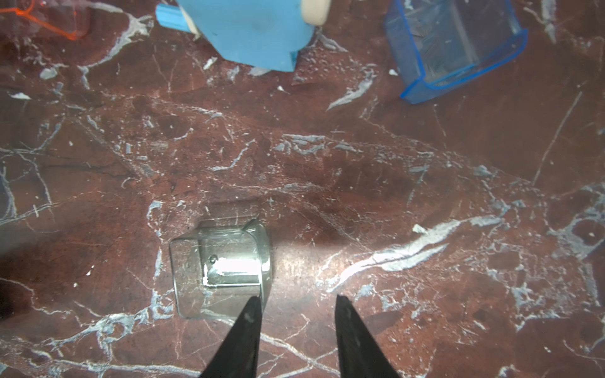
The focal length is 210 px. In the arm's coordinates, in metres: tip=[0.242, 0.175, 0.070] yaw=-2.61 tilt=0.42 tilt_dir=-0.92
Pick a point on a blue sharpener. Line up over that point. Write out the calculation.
Blue sharpener: at (249, 29)
Where the gripper would land: (303, 255)
Error right in the image ≈ -0.025 m
Error up in the image ≈ 0.118 m
Image right, in the arm's axes = (cos(yaw), sin(yaw)) = (cos(-2.61), sin(-2.61)) = (-0.862, -0.507)
Image up, in the arm's axes = (-sin(yaw), cos(yaw)) = (0.507, -0.862)
Move = error right × image right + error up × image up = -0.025 × (-0.862, -0.507) + 0.118 × (0.507, -0.862) = (0.081, -0.089) m
New position = tip + move = (0.242, 0.175) + (0.081, -0.089) = (0.323, 0.086) m
Distance to move = √(0.081² + (-0.089)²) = 0.120 m
Lined up before moving (within 0.02 m)? 0.120 ≥ 0.02, so no
